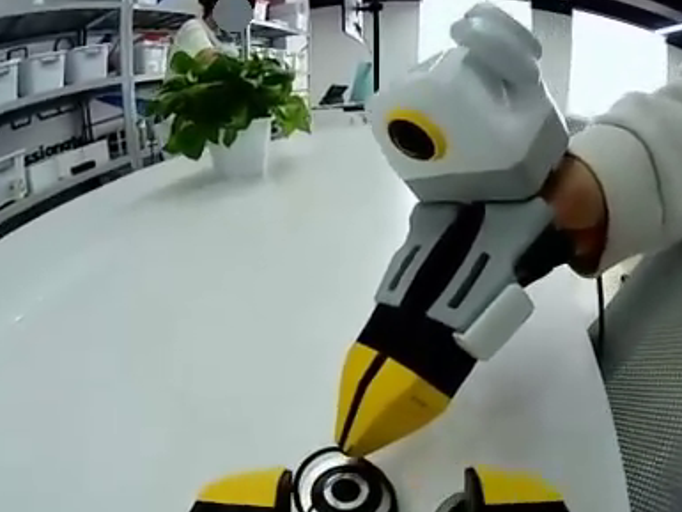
Along the camera's viewing axis, the potted plant near (227, 101) is 70.7 cm out.
From the camera's viewpoint, the closer of the surface at (433, 199) and the surface at (170, 137) is the surface at (433, 199).
From the lens, the surface at (399, 98) is about 14.2 cm away.
The surface at (581, 62) lies at roughly 410.9 cm from the camera.
